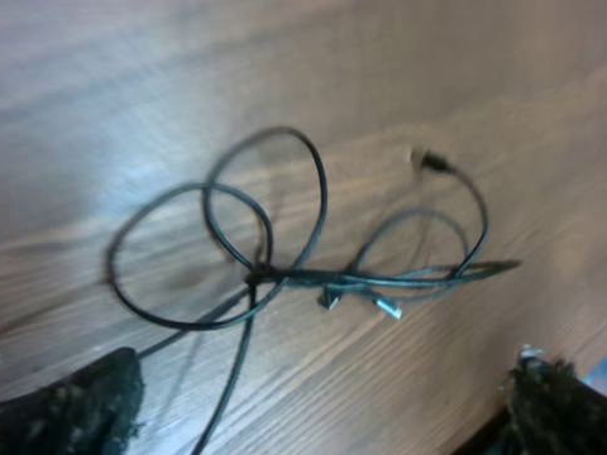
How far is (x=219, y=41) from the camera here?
12.17 inches

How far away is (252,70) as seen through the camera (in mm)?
321

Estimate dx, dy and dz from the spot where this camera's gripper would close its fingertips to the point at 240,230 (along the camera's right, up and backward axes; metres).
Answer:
(-0.054, 0.031, -0.230)

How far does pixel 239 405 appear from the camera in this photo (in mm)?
333

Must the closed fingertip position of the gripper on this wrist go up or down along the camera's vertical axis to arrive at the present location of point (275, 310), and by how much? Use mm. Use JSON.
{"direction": "down", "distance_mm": 35}

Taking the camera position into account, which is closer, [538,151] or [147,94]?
[147,94]

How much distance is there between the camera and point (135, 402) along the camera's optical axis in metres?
0.097

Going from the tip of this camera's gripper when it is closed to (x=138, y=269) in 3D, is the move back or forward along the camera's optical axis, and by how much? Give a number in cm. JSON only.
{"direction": "forward", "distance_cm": 19.8}

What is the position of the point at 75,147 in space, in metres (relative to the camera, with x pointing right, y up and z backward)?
(-0.145, 0.051, -0.271)

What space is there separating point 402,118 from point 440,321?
0.218m

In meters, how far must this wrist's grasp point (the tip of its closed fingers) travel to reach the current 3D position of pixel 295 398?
0.286

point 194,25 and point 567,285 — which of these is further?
point 567,285

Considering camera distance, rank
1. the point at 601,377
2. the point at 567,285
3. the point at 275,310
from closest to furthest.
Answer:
1. the point at 275,310
2. the point at 567,285
3. the point at 601,377

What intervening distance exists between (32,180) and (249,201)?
14.0cm

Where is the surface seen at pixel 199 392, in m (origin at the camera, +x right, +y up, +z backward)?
(-0.079, -0.126, -0.318)

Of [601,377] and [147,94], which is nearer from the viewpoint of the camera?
[147,94]

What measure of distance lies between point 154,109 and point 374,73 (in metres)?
0.197

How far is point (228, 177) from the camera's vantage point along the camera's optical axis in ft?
1.043

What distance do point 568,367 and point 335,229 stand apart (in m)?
0.433

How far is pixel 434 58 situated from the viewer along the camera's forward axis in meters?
0.407

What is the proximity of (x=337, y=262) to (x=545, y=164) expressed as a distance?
0.332 metres

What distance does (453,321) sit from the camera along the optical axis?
44.2 cm

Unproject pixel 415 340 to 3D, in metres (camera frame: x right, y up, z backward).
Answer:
(0.116, -0.117, -0.418)

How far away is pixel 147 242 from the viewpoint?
29.5cm

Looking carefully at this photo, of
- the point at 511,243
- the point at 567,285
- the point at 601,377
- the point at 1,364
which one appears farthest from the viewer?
the point at 601,377

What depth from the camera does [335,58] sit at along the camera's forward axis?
355 mm

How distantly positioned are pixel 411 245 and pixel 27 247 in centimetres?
31.4
